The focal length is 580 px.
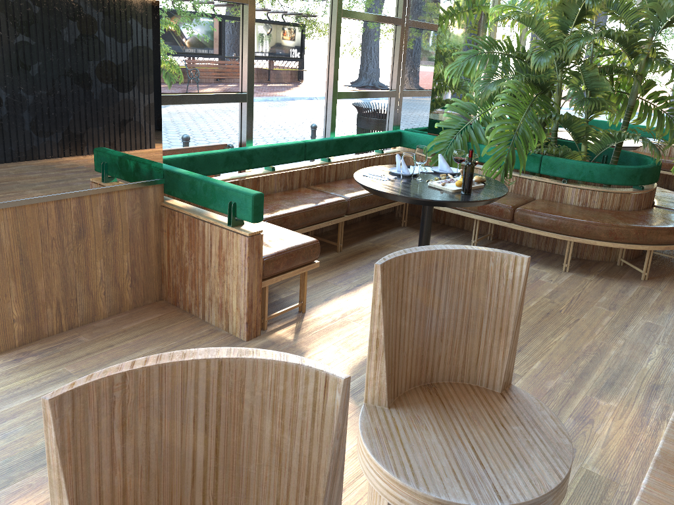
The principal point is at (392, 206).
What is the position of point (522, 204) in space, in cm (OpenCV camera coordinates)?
(111, -1, 496)

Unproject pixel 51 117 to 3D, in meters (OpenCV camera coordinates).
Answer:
(-1.70, -0.44, 2.90)

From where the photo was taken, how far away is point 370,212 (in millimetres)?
4906

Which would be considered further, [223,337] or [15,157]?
[223,337]

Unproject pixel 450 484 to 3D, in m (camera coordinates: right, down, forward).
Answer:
(0.13, 0.62, 1.31)

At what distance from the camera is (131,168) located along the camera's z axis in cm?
332

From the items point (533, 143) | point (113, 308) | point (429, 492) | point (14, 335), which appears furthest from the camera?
point (533, 143)

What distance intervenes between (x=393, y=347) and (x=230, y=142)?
126 inches

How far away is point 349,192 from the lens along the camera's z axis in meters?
4.77

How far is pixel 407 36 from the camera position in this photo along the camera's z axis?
5.79 metres

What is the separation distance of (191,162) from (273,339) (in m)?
1.39

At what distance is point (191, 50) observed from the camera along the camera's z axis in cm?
396

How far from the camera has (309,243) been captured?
3.54 m

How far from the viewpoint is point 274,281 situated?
132 inches

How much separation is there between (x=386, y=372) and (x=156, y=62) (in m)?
2.53

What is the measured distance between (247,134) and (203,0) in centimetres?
99

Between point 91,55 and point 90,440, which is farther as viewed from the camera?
point 91,55

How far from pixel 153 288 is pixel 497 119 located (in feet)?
11.3

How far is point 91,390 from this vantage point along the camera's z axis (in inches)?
35.1

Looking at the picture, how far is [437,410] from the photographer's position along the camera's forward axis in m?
1.57

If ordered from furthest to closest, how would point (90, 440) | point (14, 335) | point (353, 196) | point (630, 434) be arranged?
1. point (353, 196)
2. point (14, 335)
3. point (630, 434)
4. point (90, 440)

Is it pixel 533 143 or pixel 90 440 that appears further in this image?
pixel 533 143

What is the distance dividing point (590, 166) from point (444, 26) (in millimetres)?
1981
